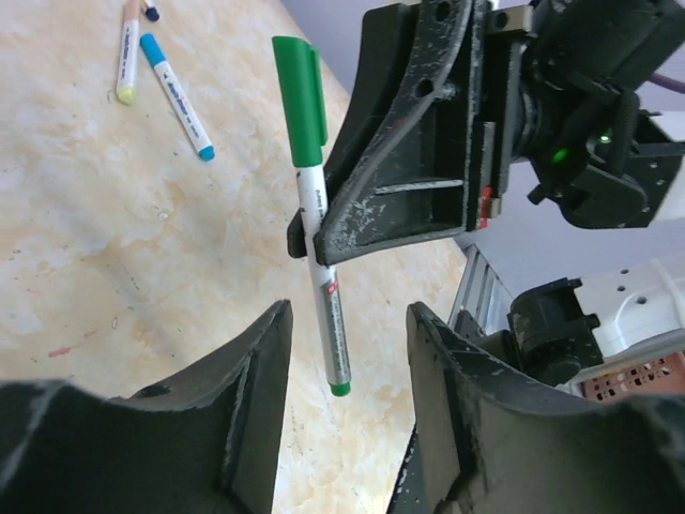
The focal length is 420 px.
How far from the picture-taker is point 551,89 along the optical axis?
0.765 feet

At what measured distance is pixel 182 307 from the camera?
0.858 feet

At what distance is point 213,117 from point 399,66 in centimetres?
24.6

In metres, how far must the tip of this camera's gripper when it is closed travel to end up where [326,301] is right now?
0.015

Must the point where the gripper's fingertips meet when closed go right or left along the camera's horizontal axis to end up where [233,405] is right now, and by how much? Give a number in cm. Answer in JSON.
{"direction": "left", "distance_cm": 2.4}

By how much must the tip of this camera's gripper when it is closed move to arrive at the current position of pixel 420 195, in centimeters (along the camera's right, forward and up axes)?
(3.1, 3.8, 4.7)

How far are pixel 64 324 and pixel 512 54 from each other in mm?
246

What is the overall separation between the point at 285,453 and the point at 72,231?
18.4 centimetres

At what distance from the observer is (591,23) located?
20.5 centimetres

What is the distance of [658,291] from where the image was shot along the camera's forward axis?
0.355 metres

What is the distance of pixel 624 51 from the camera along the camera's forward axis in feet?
0.689

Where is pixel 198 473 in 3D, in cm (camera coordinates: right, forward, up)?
(-2.3, 6.5, -3.4)

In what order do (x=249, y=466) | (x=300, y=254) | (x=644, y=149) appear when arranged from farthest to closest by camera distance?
1. (x=644, y=149)
2. (x=300, y=254)
3. (x=249, y=466)

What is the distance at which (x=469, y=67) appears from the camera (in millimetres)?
173

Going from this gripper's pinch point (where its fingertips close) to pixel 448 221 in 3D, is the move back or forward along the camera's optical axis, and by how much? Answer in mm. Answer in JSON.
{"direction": "forward", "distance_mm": 45}

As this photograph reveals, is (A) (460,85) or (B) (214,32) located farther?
(B) (214,32)

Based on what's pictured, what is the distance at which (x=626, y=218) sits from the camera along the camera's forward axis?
0.258 meters

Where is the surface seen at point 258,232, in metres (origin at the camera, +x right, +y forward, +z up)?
(-0.074, 0.347, 0.021)

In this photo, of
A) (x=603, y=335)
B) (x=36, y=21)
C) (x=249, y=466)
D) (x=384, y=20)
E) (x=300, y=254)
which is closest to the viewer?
(x=249, y=466)

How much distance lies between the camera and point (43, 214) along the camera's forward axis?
22.6 centimetres

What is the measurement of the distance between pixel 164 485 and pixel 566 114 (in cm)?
26.7

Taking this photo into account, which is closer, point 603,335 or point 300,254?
point 300,254

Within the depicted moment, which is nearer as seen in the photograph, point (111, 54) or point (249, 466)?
point (249, 466)

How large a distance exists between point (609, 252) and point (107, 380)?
718 mm

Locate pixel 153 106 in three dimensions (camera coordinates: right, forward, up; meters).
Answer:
(-0.154, 0.327, 0.119)

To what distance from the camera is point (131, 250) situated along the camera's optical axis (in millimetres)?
255

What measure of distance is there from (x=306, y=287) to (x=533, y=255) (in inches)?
19.86
